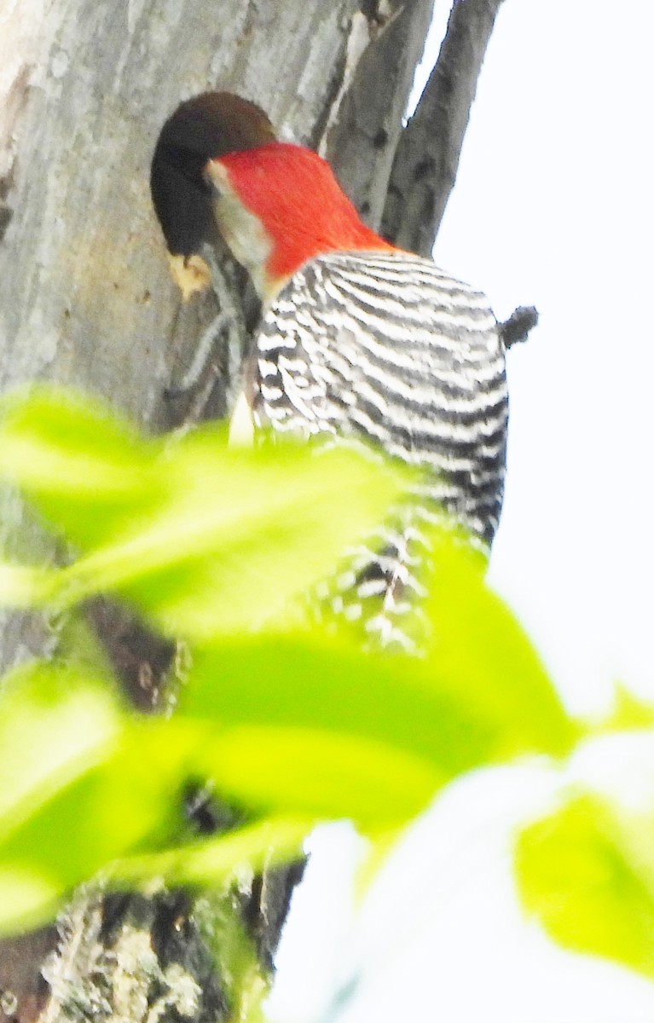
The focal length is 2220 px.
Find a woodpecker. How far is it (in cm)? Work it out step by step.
Pixel: (343, 333)
Opposite edges: (199, 96), (486, 546)
Size in pixels = √((486 - 199)² + (546 - 96)²) = 534 px
Real size ≈ 15.5 cm
Distance = focal length · real size / size in pixels = 2220 · 15.5 / 534 = 64.4 cm
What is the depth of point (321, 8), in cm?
63.7
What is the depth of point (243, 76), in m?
0.61
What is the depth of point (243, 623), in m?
0.31
